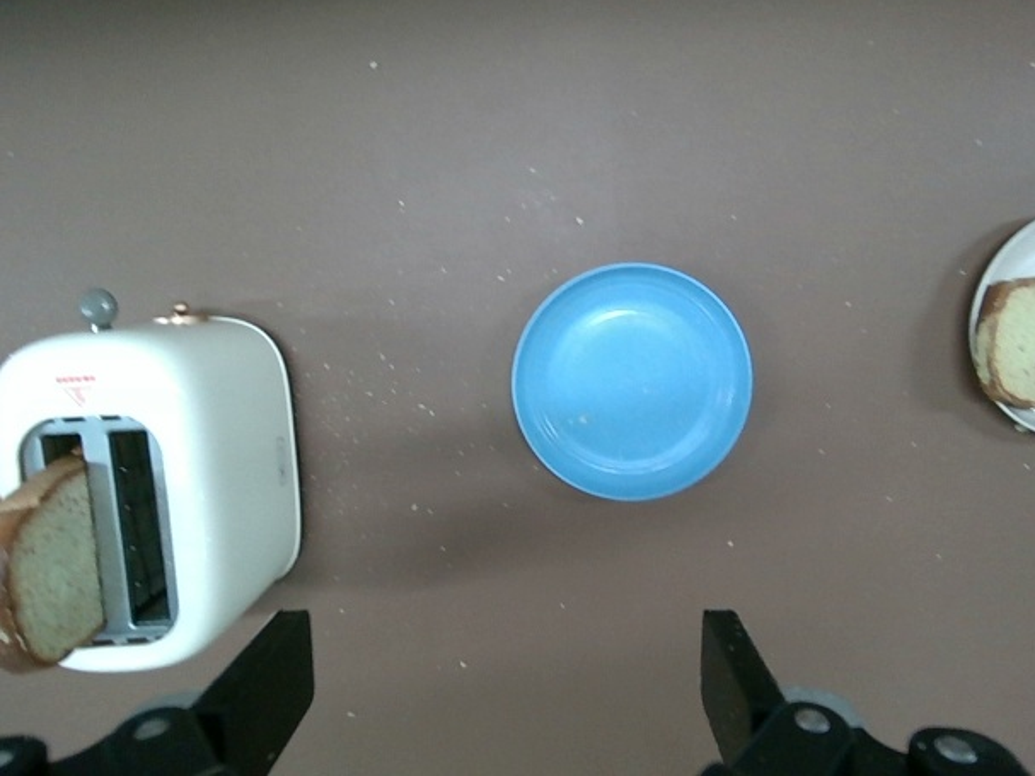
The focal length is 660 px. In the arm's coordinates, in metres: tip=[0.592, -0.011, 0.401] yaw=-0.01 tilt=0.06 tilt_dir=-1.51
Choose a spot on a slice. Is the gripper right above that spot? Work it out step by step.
Slice: at (52, 589)
Spot straight below the gripper: (537, 379)
Offset right in the image ~ -0.278 m
Offset up in the image ~ -0.087 m
Image right, in the arm's axes = (cos(yaw), sin(yaw)) = (cos(-0.01), sin(-0.01)) = (1.000, -0.010)
Image up, in the arm's axes = (-sin(yaw), cos(yaw)) = (0.010, 1.000)
Move = offset right * image right + offset up * image up = -0.278 * (1.000, -0.010) + (-0.087) * (0.010, 1.000) = (-0.279, -0.084) m
Target = tip + move = (0.592, -0.011) + (-0.279, -0.084) = (0.313, -0.095) m
Distance to move = sqrt((-0.279)**2 + (-0.084)**2) = 0.291 m
Lined up (within 0.02 m)? 0.291 >= 0.02, so no
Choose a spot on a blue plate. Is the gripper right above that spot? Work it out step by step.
Blue plate: at (631, 370)
Spot straight below the gripper: (537, 379)
Offset right in the image ~ 0.080 m
Offset up in the image ~ 0.004 m
Image right, in the arm's axes = (cos(yaw), sin(yaw)) = (cos(-0.01), sin(-0.01)) = (1.000, -0.010)
Image up, in the arm's axes = (-sin(yaw), cos(yaw)) = (0.010, 1.000)
Move = offset right * image right + offset up * image up = 0.080 * (1.000, -0.010) + 0.004 * (0.010, 1.000) = (0.080, 0.003) m
Target = tip + move = (0.592, -0.011) + (0.080, 0.003) = (0.672, -0.008) m
Distance to move = sqrt(0.080**2 + 0.003**2) = 0.080 m
Lined up (within 0.02 m)? 0.080 >= 0.02, so no
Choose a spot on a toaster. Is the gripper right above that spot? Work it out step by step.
Toaster: at (173, 401)
Spot straight below the gripper: (537, 379)
Offset right in the image ~ -0.224 m
Offset up in the image ~ 0.014 m, ignoring height (the point only appears below the landing spot because of the viewpoint)
Image right, in the arm's axes = (cos(yaw), sin(yaw)) = (cos(-0.01), sin(-0.01)) = (1.000, -0.010)
Image up, in the arm's axes = (-sin(yaw), cos(yaw)) = (0.010, 1.000)
Move = offset right * image right + offset up * image up = -0.224 * (1.000, -0.010) + 0.014 * (0.010, 1.000) = (-0.224, 0.016) m
Target = tip + move = (0.592, -0.011) + (-0.224, 0.016) = (0.368, 0.005) m
Distance to move = sqrt((-0.224)**2 + 0.016**2) = 0.225 m
Lined up (within 0.02 m)? 0.225 >= 0.02, so no
